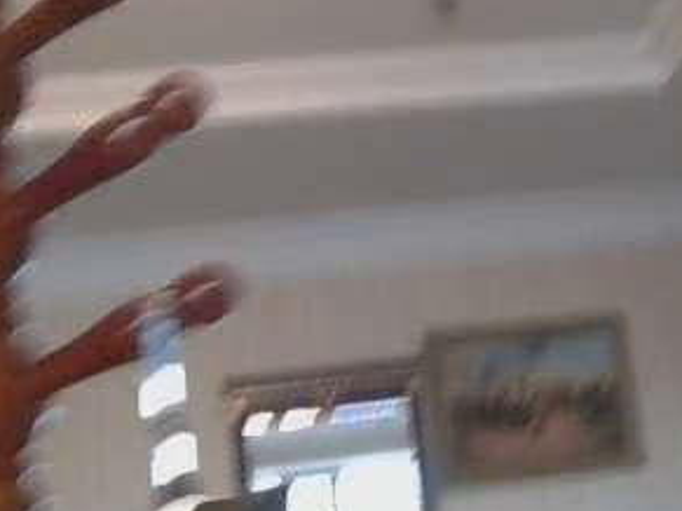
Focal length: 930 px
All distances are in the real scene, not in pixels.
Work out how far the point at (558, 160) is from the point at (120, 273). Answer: Close to 1724 millimetres.
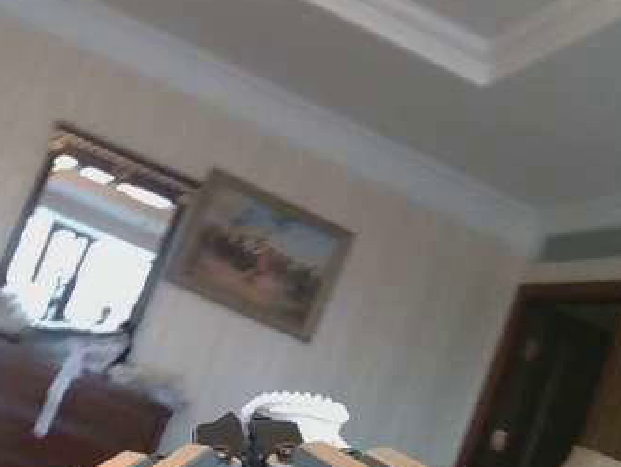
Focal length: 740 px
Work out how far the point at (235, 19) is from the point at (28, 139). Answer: Close to 1133 millimetres.
